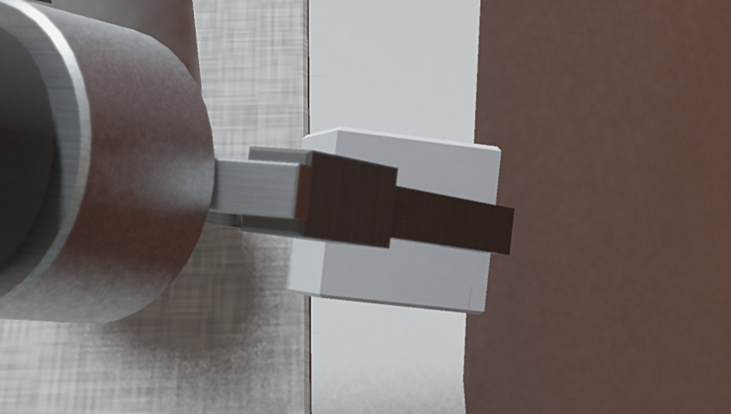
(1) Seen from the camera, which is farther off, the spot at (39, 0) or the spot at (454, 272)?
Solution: Farther: the spot at (39, 0)
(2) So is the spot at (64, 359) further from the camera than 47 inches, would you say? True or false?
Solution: false
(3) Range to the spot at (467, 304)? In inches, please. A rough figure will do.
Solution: Roughly 20 inches from the viewpoint.
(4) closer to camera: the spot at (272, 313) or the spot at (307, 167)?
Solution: I'd say the spot at (307, 167).
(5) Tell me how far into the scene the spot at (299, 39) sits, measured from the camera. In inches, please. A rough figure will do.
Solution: Close to 32 inches.
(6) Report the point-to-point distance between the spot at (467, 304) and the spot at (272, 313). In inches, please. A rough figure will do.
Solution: It comes to 8 inches.
